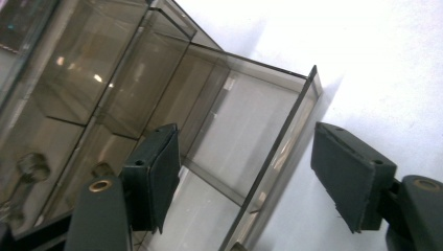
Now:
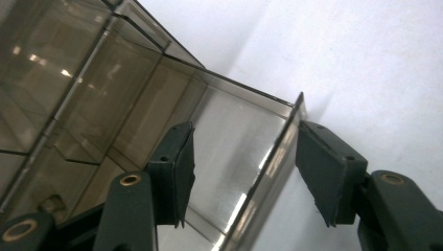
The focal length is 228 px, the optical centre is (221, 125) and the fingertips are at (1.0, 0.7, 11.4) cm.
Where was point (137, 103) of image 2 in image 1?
[163, 95]
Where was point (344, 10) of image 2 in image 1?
out of view
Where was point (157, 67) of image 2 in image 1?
[183, 58]
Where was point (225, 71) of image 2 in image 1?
[246, 55]
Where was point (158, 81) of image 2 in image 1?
[183, 74]
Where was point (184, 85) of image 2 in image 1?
[207, 73]
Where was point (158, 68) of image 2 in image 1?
[183, 59]
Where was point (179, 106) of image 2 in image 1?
[203, 92]
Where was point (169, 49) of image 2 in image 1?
[196, 38]
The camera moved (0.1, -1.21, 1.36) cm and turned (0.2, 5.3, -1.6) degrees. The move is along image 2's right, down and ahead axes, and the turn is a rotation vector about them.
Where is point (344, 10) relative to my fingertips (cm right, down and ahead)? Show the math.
Match in image 1: out of view, so can't triangulate
Depth by eye: about 12.9 cm
Right of the camera = (x - centre x) * depth / focal length = (344 - 221) * 12.9 / 228 = 7.0 cm
Down from the camera = (y - centre y) * depth / focal length = (10 - 125) * 12.9 / 228 = -6.5 cm
From the fingertips = (right, down, depth) - fingertips = (7.0, -6.5, 12.9) - (1.0, 0.7, 11.4) = (6.0, -7.2, 1.5) cm
Between the fingers? no
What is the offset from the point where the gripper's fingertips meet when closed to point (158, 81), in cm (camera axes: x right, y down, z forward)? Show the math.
Match in image 1: (183, 74)
Lens distortion: small
With the camera's turn undone = (183, 74) rotated by (-0.2, -5.3, 1.6) degrees = (162, 72)
Disparity in y = 72 - 81 = -9 px, too small to triangulate
Depth by eye: about 13.0 cm
Right of the camera = (x - centre x) * depth / focal length = (158 - 221) * 13.0 / 228 = -3.6 cm
Down from the camera = (y - centre y) * depth / focal length = (81 - 125) * 13.0 / 228 = -2.5 cm
From the fingertips = (right, down, depth) - fingertips = (-3.6, -2.5, 13.0) - (1.0, 0.7, 11.4) = (-4.6, -3.2, 1.6) cm
Between the fingers? no
